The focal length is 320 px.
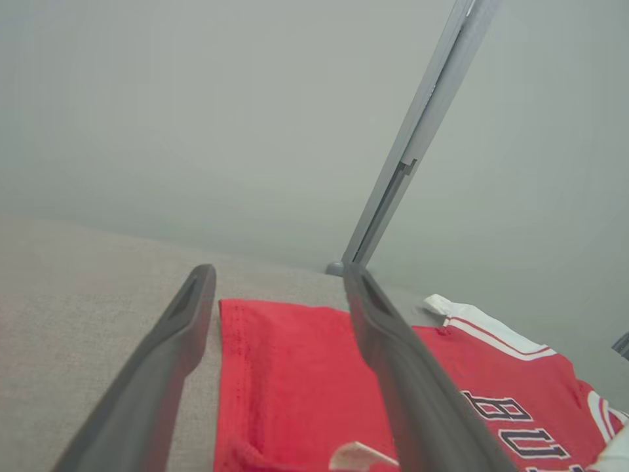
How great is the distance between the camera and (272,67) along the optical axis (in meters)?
0.537

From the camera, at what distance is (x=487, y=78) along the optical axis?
2.058 ft

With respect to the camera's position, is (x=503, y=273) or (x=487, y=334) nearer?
(x=487, y=334)

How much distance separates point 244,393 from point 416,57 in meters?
0.600

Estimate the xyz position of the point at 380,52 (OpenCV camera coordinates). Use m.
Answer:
(0.113, -0.317, 0.563)

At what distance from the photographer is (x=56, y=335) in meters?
0.212

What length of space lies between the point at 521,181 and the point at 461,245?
189 mm

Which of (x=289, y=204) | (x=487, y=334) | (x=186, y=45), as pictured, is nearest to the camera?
(x=487, y=334)

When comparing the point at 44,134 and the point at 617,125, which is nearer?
the point at 44,134

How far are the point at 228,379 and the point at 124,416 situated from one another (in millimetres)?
188

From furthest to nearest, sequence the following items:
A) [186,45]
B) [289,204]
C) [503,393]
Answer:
[289,204] > [186,45] > [503,393]

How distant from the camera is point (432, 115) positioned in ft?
2.120

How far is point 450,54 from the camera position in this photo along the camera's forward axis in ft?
1.978

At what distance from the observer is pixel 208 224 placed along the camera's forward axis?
648 mm

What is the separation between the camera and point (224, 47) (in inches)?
19.88

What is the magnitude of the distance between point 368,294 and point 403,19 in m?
0.606

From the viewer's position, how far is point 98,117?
1.669 feet

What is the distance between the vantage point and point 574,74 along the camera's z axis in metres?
0.650

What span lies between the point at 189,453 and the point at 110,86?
1.800 feet

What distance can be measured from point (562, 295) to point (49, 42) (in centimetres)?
129.7

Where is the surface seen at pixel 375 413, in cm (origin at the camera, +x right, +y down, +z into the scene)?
(4.4, 13.0, 24.4)

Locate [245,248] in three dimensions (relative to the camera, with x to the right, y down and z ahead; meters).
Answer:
(-0.150, 0.029, 0.693)

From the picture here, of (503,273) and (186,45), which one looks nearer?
(186,45)
